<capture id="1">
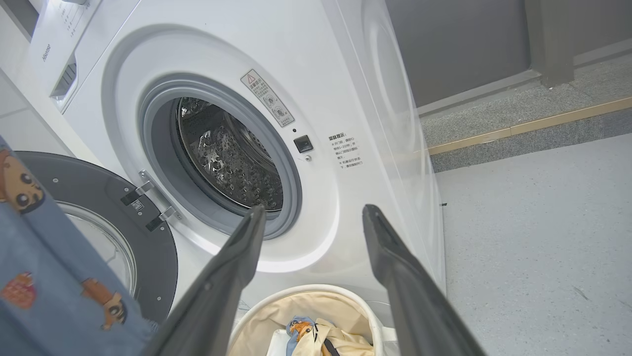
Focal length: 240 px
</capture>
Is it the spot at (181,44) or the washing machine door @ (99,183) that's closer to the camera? Going with the spot at (181,44).
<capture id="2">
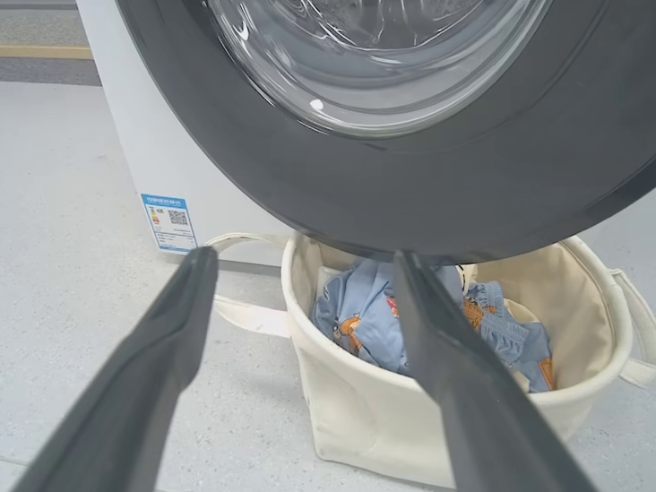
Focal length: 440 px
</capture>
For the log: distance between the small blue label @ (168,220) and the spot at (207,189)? About 10 centimeters apart.
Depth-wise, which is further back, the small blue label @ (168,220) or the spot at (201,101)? The small blue label @ (168,220), it's more distant.
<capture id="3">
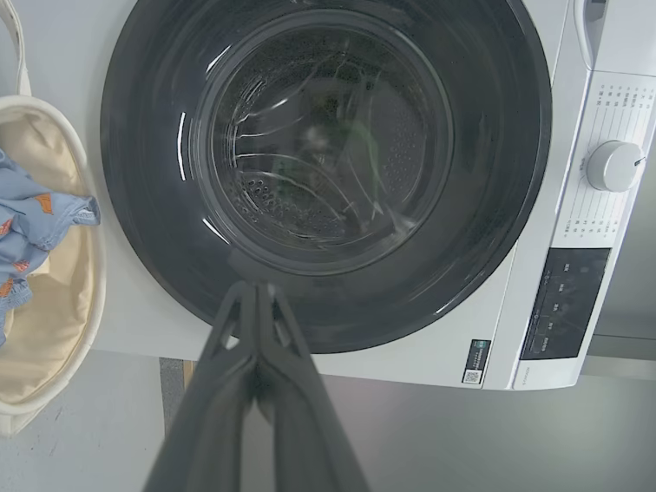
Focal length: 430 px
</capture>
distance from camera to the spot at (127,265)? It's roughly 52 centimeters from the lens.
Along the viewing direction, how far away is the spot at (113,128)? About 43 centimeters.
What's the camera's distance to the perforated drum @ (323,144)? It's about 52 centimeters away.
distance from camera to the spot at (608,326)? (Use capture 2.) Looks like 38 centimeters.
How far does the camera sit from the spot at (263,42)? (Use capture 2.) Roughly 43 centimeters.
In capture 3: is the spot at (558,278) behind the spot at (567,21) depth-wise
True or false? True.
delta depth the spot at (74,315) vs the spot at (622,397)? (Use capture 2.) 9 centimeters farther.
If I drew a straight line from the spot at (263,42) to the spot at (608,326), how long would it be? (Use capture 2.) They're about 41 centimeters apart.
